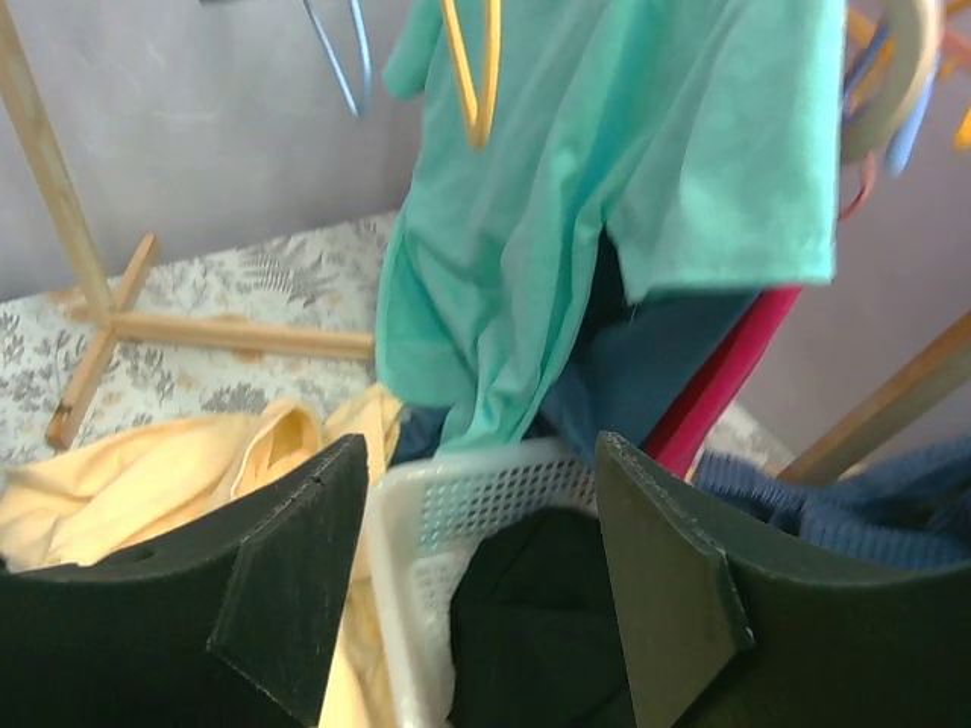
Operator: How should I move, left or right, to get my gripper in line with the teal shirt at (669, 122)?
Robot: right
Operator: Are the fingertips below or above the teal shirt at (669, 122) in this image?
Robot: below
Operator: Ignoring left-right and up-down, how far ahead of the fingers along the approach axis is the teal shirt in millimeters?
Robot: 210mm
